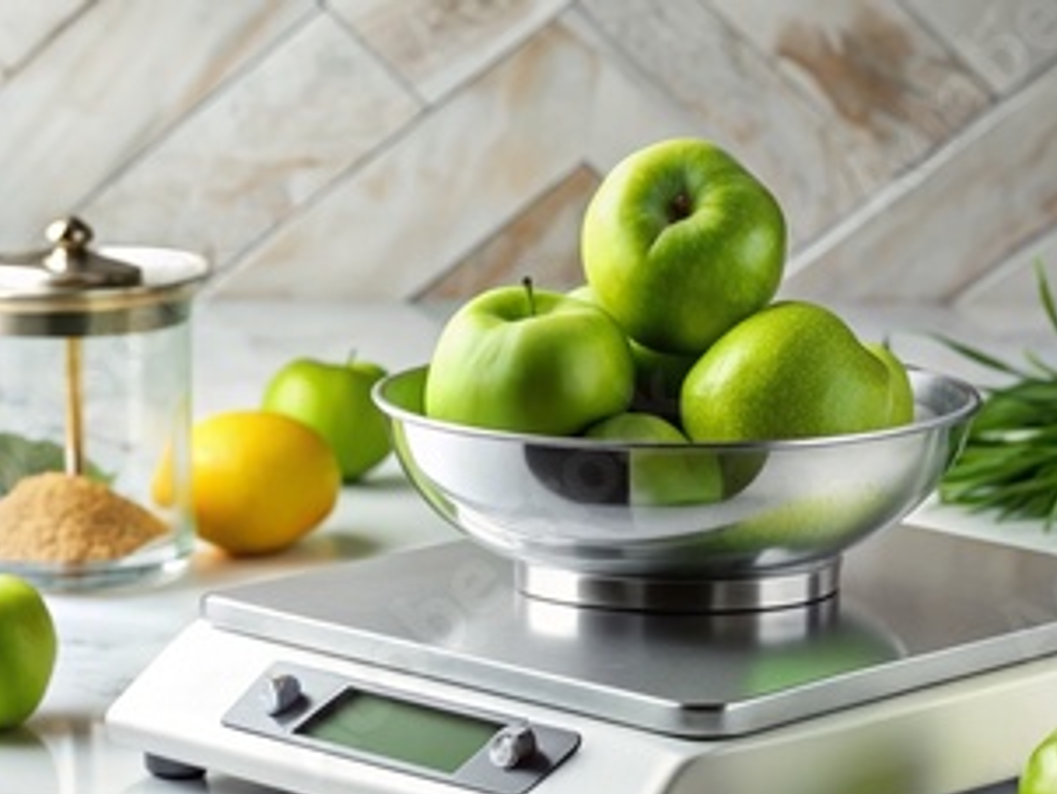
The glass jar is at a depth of 2.0 m.
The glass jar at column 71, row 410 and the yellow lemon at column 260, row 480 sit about 0.1 m from each other.
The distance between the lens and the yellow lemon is 2.0 m.
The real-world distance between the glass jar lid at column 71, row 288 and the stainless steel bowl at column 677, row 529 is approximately 0.4 m.
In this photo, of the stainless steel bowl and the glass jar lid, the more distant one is the glass jar lid.
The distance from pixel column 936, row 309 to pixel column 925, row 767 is 1.1 m.
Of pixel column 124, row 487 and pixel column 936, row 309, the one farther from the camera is pixel column 936, row 309.
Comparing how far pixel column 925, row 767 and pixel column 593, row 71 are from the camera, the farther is pixel column 593, row 71.
